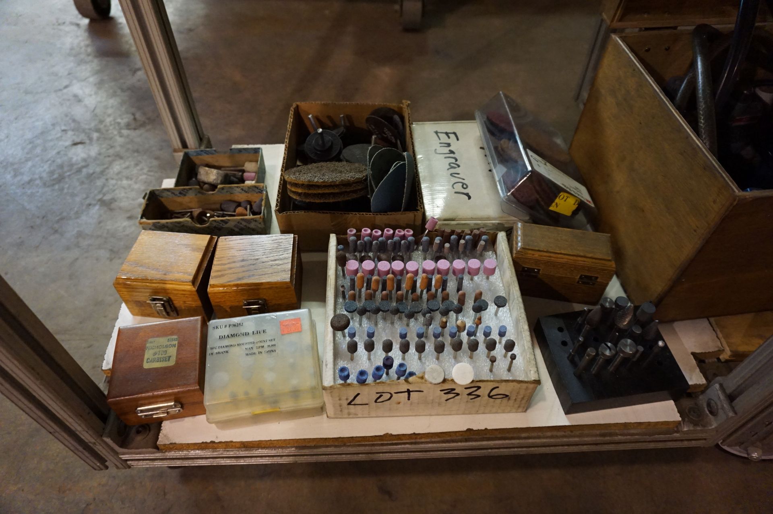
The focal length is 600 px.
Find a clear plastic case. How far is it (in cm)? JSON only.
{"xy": [532, 166], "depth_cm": 67.9}
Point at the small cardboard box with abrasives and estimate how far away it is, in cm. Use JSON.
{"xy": [347, 171], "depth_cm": 66.7}
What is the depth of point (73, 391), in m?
0.540
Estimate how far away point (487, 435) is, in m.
0.586
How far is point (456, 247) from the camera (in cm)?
65.1
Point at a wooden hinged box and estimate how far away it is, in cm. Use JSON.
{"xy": [158, 371], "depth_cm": 56.3}
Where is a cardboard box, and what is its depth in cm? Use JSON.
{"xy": [336, 219], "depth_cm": 65.7}
